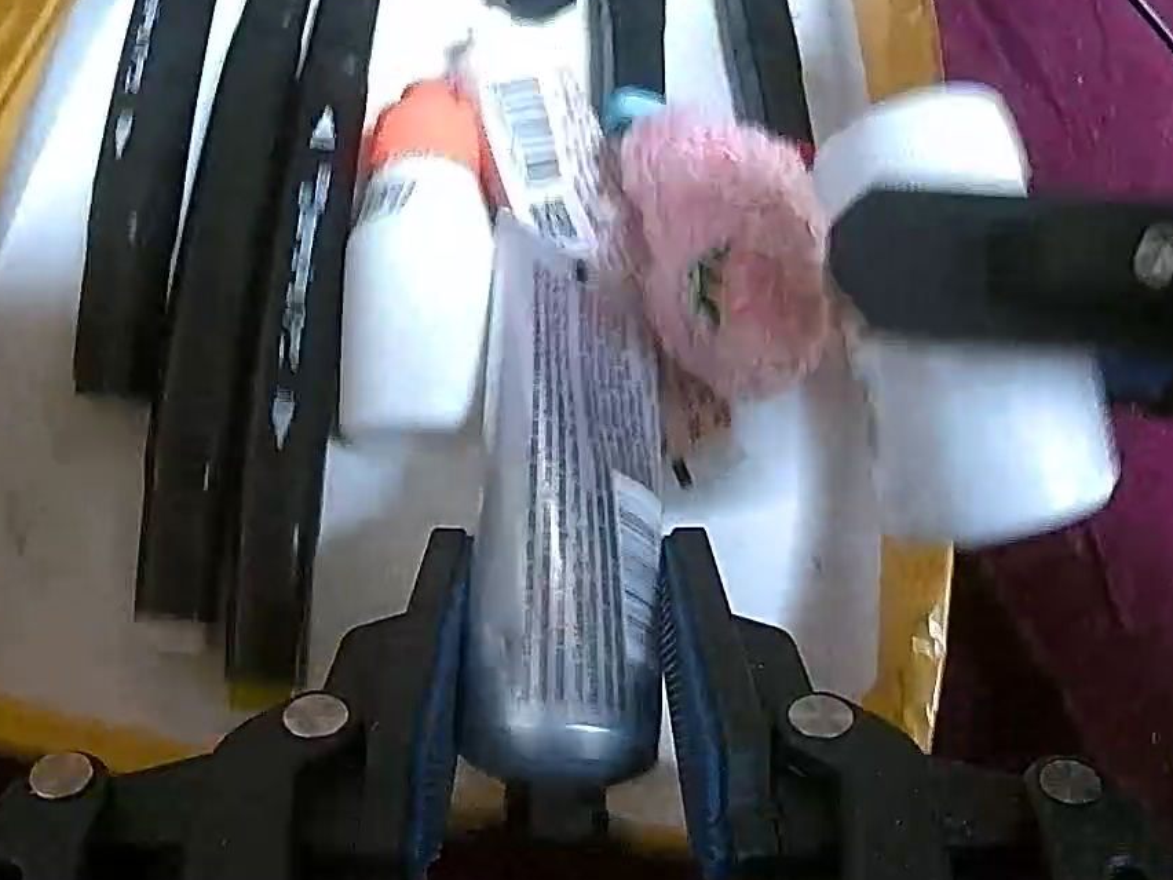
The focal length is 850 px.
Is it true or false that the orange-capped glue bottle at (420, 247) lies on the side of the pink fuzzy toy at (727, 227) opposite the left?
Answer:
False
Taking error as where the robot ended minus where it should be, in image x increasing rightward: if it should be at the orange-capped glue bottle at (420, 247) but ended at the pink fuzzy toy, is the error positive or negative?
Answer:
Positive
